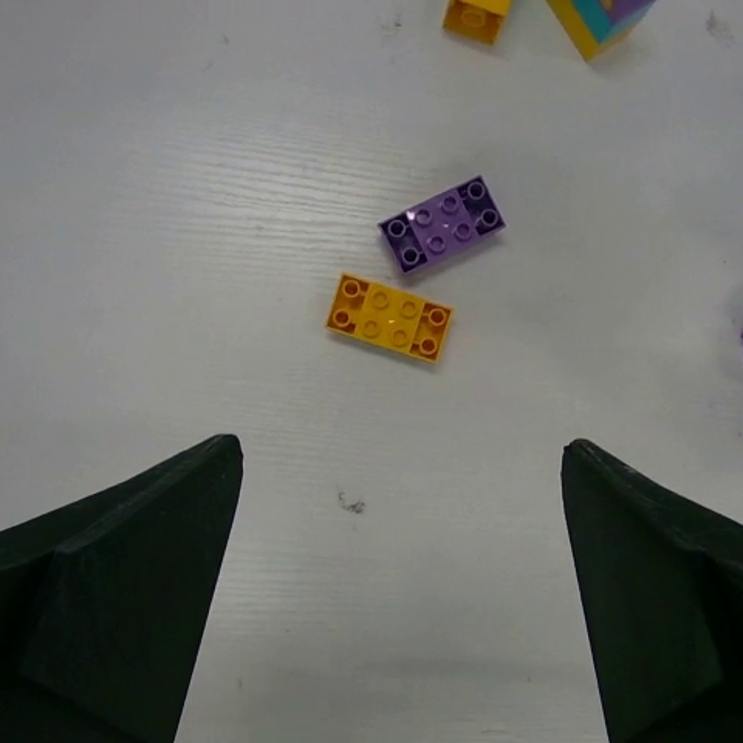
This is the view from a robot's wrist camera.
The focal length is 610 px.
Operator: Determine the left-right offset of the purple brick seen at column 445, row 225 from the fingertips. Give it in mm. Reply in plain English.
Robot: 18 mm to the right to line up with the purple brick seen at column 445, row 225.
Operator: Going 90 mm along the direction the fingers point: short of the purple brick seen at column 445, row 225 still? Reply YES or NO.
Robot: YES
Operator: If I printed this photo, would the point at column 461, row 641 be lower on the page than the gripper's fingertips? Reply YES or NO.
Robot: YES.
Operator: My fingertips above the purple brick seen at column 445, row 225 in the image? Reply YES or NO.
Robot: NO.
